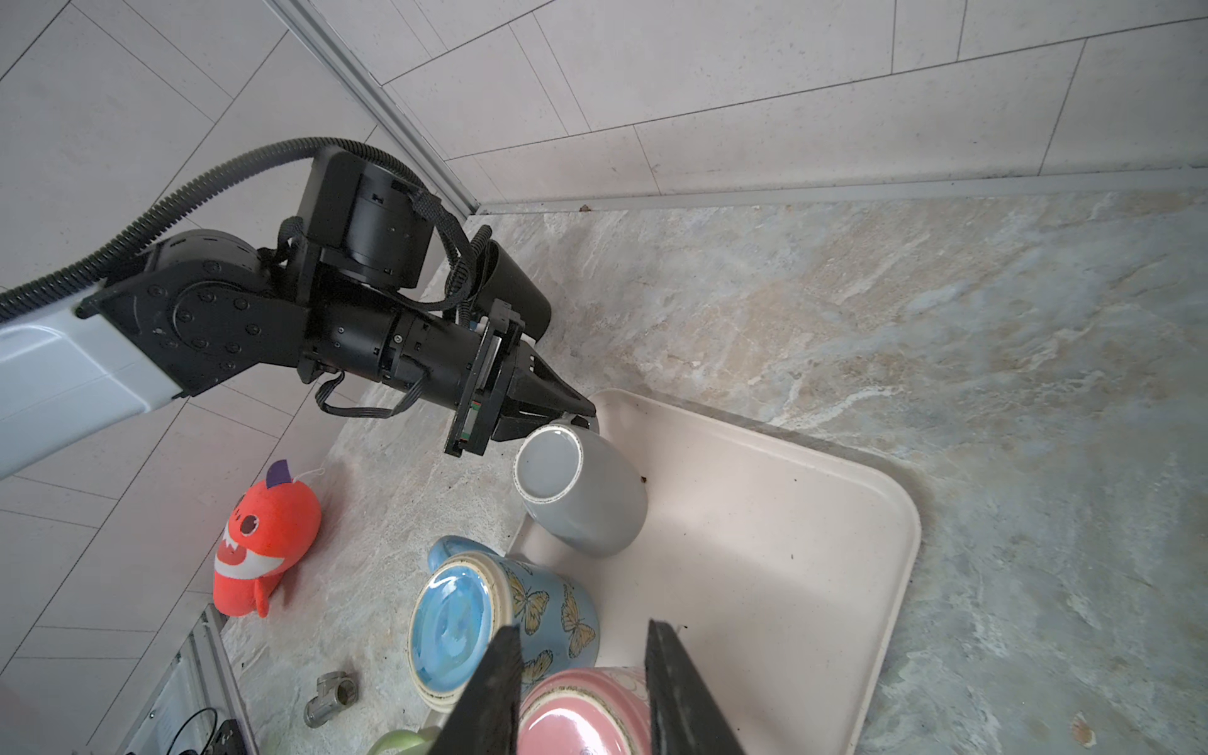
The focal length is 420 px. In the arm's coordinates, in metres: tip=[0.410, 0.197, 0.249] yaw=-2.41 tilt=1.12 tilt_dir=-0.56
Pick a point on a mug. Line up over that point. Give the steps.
Mug: pixel (581, 486)
Going straight down, the gripper lands at: (761, 682)
Error right in the image ≈ -0.076 m
Error up in the image ≈ 0.103 m
Image right, in the arm's axes = (cos(yaw), sin(yaw)) = (cos(-2.41), sin(-2.41)) = (-0.744, -0.668)
Image up, in the arm's axes = (-sin(yaw), cos(yaw)) = (0.668, -0.744)
Move = error right * image right + error up * image up = -0.076 * (-0.744, -0.668) + 0.103 * (0.668, -0.744) = (0.125, -0.026) m
Goal = tip + move = (0.410, 0.197) + (0.125, -0.026) = (0.535, 0.171) m
Length of the move = sqrt(0.125^2 + (-0.026)^2) = 0.128 m
Lined up already (within 0.02 m)? 0.128 >= 0.02, so no
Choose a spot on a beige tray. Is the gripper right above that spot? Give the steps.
Beige tray: pixel (769, 557)
Going straight down, the gripper lands at: (761, 682)
Error right in the image ≈ 0.021 m
Error up in the image ≈ 0.067 m
Image right, in the arm's axes = (cos(yaw), sin(yaw)) = (cos(-2.41), sin(-2.41)) = (-0.744, -0.668)
Image up, in the arm's axes = (-sin(yaw), cos(yaw)) = (0.668, -0.744)
Move = error right * image right + error up * image up = 0.021 * (-0.744, -0.668) + 0.067 * (0.668, -0.744) = (0.029, -0.064) m
Goal = tip + move = (0.410, 0.197) + (0.029, -0.064) = (0.439, 0.133) m
Length of the move = sqrt(0.029^2 + (-0.064)^2) = 0.070 m
Lined up (within 0.02 m)? 0.070 >= 0.02, so no
